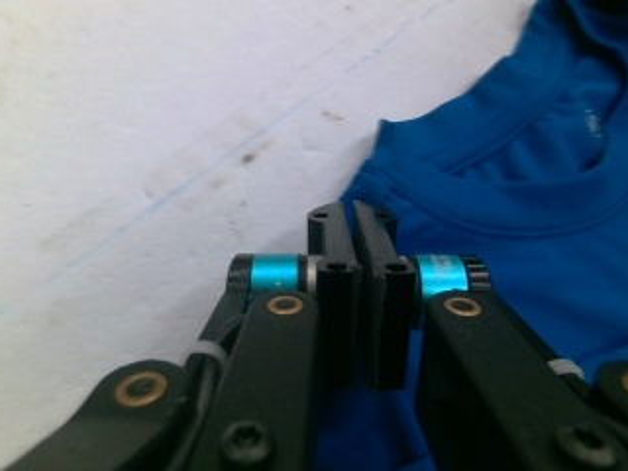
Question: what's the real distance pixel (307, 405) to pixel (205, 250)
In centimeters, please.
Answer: 6.7 cm

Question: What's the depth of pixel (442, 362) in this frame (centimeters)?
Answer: 6.7 cm

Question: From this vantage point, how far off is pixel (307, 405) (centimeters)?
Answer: 5.3 cm

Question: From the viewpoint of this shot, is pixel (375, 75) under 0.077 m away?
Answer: no

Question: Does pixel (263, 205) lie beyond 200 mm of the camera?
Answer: no

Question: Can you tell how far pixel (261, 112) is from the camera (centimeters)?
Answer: 13.5 cm

